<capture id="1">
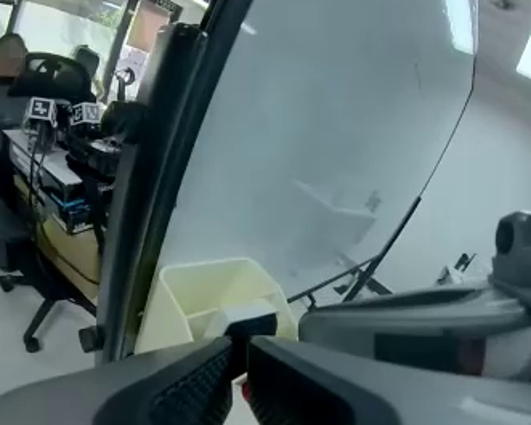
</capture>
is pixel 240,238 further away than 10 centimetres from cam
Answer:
yes
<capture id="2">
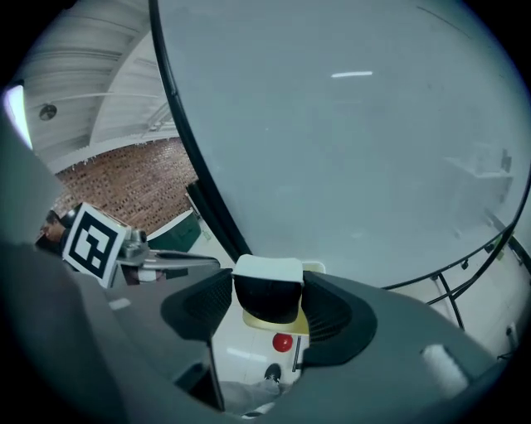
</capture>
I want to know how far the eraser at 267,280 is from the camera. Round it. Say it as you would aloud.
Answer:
eight centimetres
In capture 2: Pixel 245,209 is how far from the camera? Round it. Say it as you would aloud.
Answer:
sixteen centimetres
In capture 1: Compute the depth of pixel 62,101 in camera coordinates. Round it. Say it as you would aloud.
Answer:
fifty-seven centimetres
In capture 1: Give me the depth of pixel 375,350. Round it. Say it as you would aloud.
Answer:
nine centimetres
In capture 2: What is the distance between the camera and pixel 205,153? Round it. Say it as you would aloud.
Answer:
twelve centimetres
